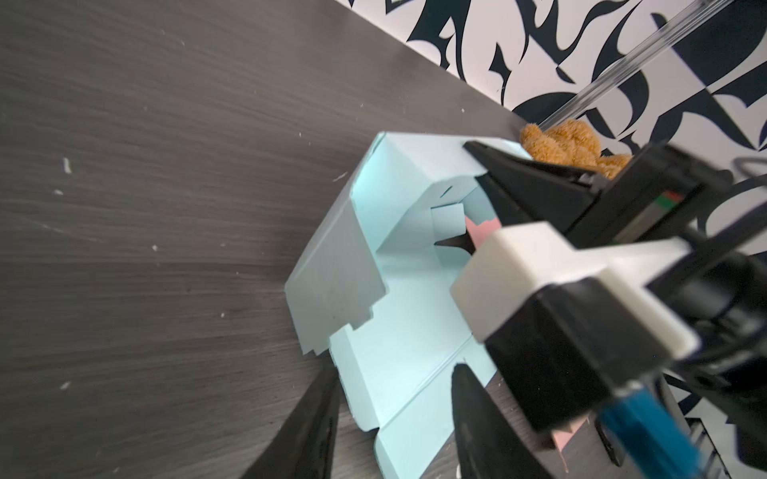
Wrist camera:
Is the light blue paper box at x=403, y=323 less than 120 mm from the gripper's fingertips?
No.
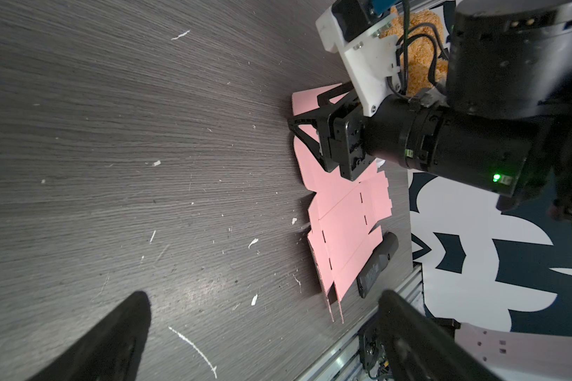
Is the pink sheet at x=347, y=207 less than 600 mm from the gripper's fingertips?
Yes.
